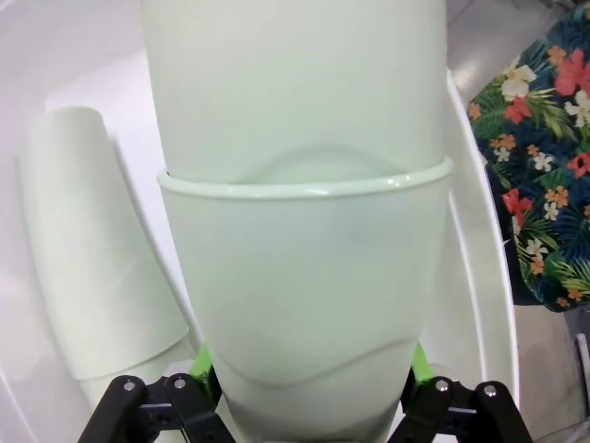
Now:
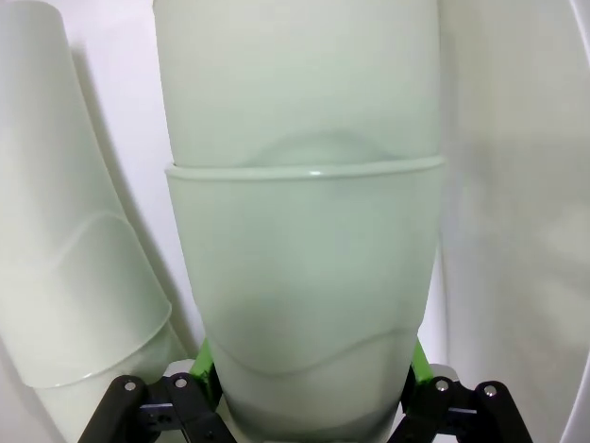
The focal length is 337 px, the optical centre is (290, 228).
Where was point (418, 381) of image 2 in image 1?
on the gripper
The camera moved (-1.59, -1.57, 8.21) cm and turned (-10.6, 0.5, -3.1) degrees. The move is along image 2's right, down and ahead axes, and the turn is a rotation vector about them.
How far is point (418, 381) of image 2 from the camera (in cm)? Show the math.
Match in image 1: it moves with the camera, so can't triangulate
Estimated depth ≈ 9.2 cm
